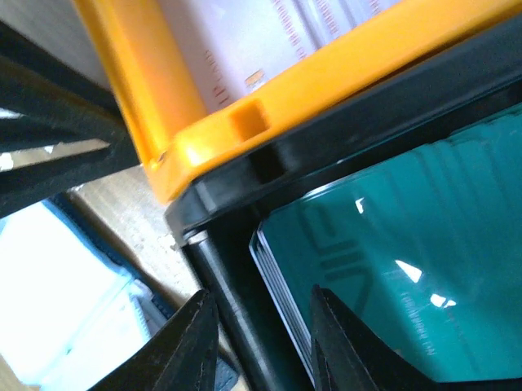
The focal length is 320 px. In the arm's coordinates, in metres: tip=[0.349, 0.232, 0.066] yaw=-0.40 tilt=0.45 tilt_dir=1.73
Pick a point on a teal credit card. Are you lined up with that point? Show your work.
Teal credit card: pixel (412, 238)
Spot straight below the gripper: (277, 283)
Offset right in the image ≈ 0.046 m
Offset up in the image ≈ 0.016 m
Image right, in the arm's axes = (cos(yaw), sin(yaw)) = (cos(-0.40), sin(-0.40)) = (0.921, -0.389)
Image up, in the arm's axes = (-sin(yaw), cos(yaw)) = (0.389, 0.921)
Move = offset right · image right + offset up · image up = 0.046 · (0.921, -0.389) + 0.016 · (0.389, 0.921) = (0.049, -0.003) m
Goal = tip + move = (0.349, 0.232) + (0.049, -0.003) = (0.398, 0.229) m
Length of the move = √(0.049² + (-0.003)²) = 0.049 m
Lined up (within 0.02 m)? 0.049 ≥ 0.02, so no
